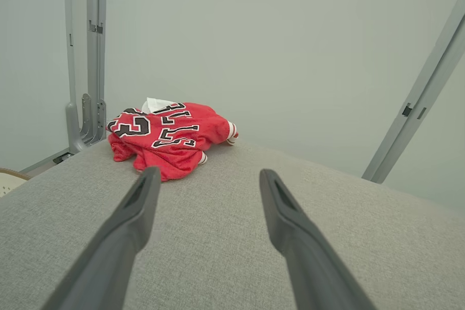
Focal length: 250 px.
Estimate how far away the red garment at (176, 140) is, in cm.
40.1
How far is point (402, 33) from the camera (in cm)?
55.8
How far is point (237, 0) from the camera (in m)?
0.585
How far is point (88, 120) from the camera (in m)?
0.848
